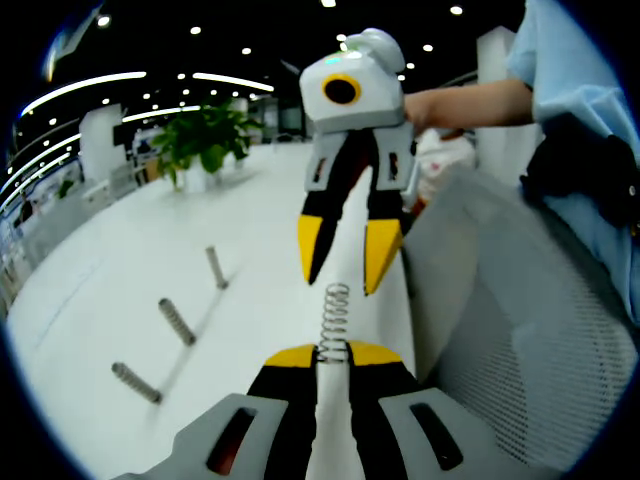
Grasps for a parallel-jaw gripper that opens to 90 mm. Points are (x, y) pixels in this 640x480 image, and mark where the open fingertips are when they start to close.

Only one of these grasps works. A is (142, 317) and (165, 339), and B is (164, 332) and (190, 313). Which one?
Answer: B

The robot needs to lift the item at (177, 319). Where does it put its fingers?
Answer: [[164, 331], [191, 316]]

